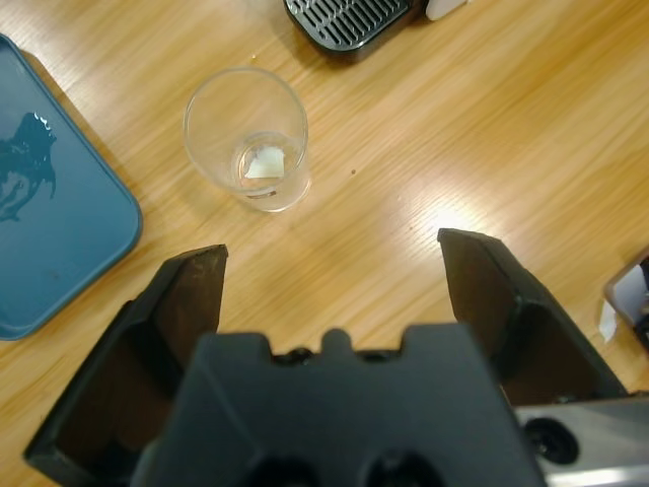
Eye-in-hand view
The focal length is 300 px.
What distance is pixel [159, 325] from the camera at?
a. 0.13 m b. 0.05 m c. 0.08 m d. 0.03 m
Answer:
c
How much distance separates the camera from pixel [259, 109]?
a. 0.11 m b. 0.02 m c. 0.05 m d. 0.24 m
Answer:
d
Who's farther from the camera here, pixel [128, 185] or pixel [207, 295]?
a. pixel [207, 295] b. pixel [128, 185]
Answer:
b
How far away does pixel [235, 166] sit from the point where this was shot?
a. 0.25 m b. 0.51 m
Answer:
a
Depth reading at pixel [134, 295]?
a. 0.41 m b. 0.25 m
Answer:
b
